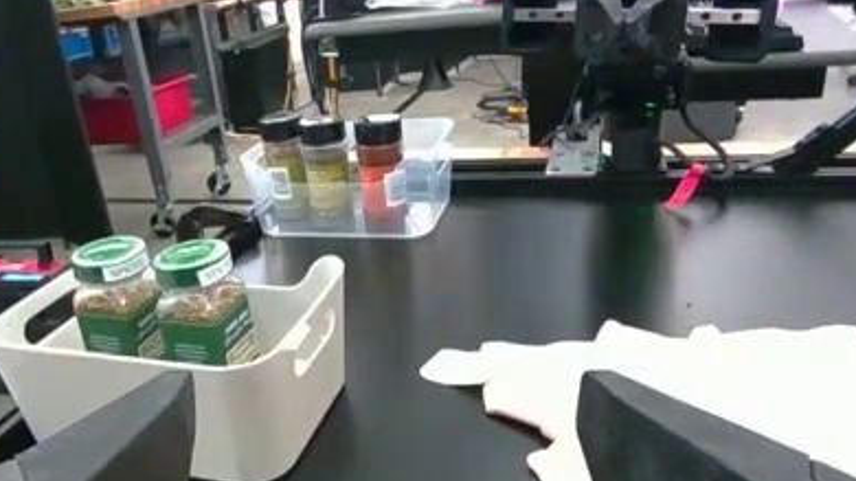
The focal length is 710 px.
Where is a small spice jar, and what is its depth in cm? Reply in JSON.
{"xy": [378, 128], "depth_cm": 65.4}
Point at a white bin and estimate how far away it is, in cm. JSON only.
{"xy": [266, 398], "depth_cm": 36.1}
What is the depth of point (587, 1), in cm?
51.6
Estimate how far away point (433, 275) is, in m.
0.595
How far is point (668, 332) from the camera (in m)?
0.472
